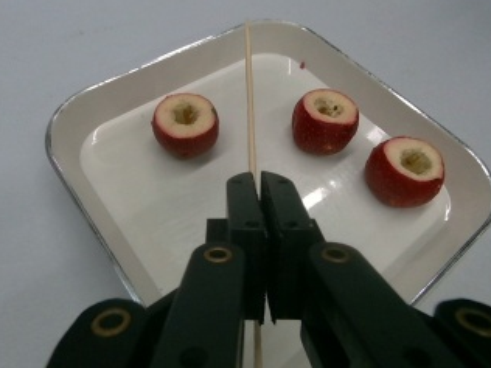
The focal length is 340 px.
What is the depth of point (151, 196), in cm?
14.5
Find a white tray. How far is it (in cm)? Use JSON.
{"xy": [148, 194], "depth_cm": 14.5}
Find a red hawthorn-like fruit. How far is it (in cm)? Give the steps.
Location: (404, 170)
Endpoints: (404, 137), (404, 207)
Span in pixels = 207 - 137 = 70 px
Real span: about 3.0 cm
Depth = focal length * real span / span in pixels = 340 * 3.0 / 70 = 14.6 cm
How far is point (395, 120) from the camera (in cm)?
16.7
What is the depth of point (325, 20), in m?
0.23
